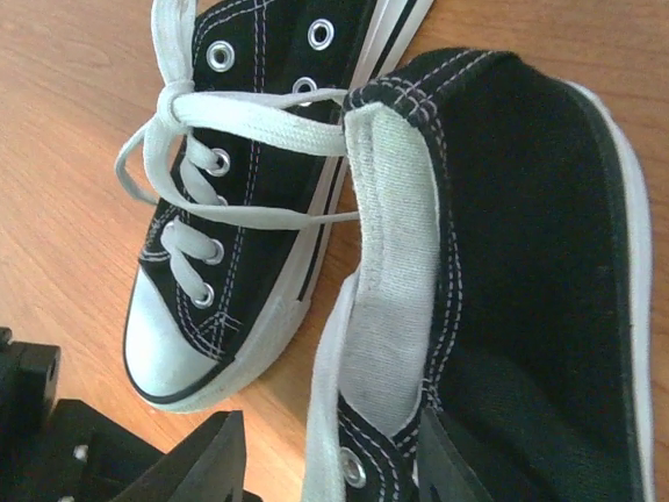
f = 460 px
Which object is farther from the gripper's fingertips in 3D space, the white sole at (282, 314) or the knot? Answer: the knot
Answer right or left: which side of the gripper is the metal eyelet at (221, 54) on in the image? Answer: left
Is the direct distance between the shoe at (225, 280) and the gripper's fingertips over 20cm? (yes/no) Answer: no
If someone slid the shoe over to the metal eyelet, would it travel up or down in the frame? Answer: up
